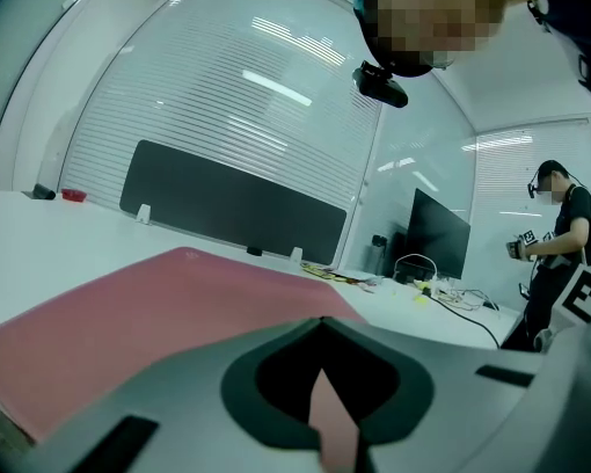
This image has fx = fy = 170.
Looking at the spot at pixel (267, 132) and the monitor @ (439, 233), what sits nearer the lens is the spot at pixel (267, 132).
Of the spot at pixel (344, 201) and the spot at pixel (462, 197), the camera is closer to the spot at pixel (344, 201).
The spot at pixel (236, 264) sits 41.3 cm from the camera.
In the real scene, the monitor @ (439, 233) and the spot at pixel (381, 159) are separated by 49.8 cm, point to point.
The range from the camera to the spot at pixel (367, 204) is 75.4 cm.
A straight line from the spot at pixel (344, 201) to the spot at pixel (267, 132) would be 41.5 cm long.
